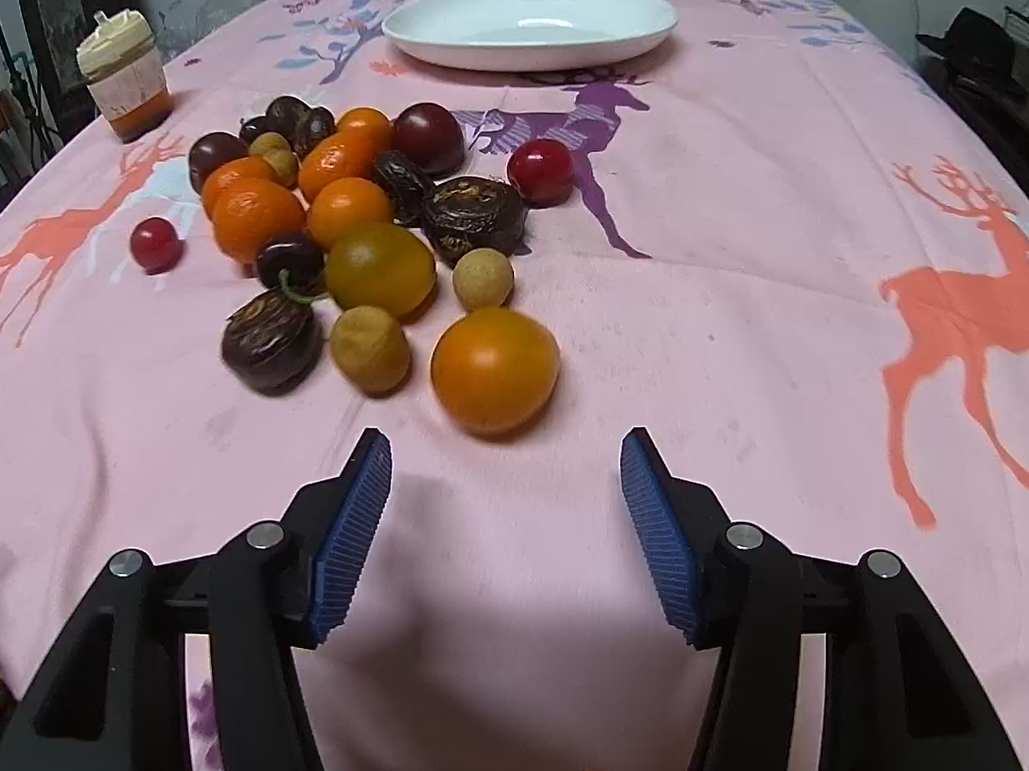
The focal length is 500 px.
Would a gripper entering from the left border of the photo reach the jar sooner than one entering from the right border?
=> yes
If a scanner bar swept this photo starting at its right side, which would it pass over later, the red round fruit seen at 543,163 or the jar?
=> the jar
